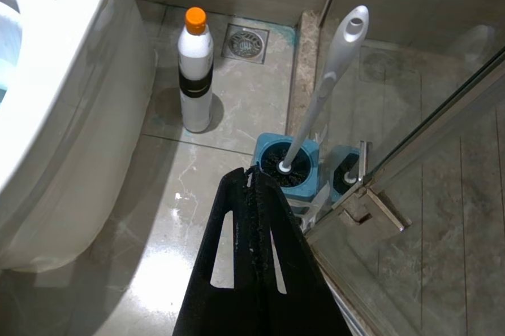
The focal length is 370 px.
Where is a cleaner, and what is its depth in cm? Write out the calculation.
Position in the image: (196, 39)
Opposite edges: (178, 70), (212, 70)
Apparent size = 212 - 178 = 34 px
True size ~ 5.6 cm
Distance = focal length * true size / apparent size = 370 * 5.6 / 34 = 60.9 cm
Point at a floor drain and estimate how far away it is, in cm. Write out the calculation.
Position in the image: (244, 44)
Opposite edges: (224, 39), (265, 47)
Apparent size = sqrt((265 - 224)**2 + (47 - 39)**2) = 42 px
True size ~ 9.9 cm
Distance = focal length * true size / apparent size = 370 * 9.9 / 42 = 87.2 cm
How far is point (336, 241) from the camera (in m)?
0.569
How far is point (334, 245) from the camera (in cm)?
58.7
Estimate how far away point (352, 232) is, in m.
0.462
